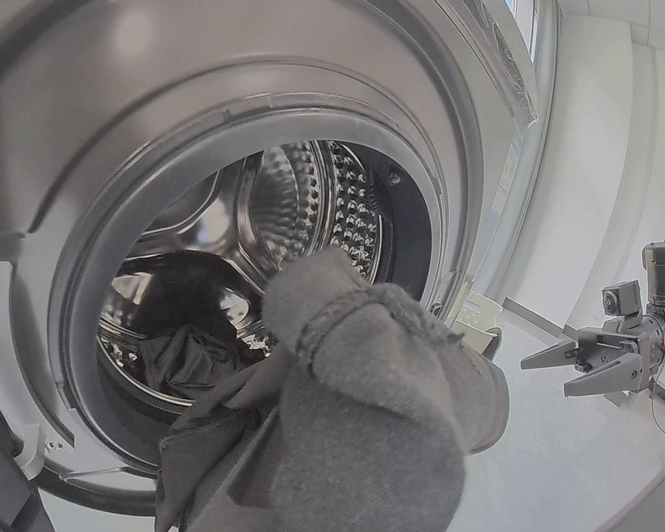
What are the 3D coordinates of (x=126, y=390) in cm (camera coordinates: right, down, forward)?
(-16.1, 10.1, 15.9)

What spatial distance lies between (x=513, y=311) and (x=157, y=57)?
255.5cm

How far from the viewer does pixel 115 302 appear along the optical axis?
328 millimetres

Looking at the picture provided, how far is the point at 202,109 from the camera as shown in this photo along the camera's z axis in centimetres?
8.4

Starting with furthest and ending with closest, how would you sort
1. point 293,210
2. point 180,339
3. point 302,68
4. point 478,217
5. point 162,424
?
point 293,210, point 180,339, point 478,217, point 162,424, point 302,68

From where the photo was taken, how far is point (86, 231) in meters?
0.072

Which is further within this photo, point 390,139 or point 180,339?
point 180,339

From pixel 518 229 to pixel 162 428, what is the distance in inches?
88.46

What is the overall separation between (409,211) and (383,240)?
0.249ft

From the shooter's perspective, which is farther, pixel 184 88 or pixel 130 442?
pixel 130 442

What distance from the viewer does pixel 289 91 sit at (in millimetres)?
105

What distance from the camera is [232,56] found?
0.085 metres

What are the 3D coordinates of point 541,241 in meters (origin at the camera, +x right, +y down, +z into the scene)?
(1.634, -0.191, 1.776)

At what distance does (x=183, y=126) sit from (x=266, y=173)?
35.3 centimetres

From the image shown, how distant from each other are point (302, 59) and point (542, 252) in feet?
7.751

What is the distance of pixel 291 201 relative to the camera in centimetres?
47.4

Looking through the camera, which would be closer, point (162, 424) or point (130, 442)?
point (130, 442)

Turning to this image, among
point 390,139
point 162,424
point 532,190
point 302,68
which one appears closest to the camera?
point 302,68

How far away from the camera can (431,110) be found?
17.4 cm

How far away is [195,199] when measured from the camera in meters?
0.340

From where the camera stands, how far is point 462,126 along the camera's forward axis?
7.82 inches

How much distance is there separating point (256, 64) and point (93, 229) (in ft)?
0.307

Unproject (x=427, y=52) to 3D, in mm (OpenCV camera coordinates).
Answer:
(66, -140, 141)
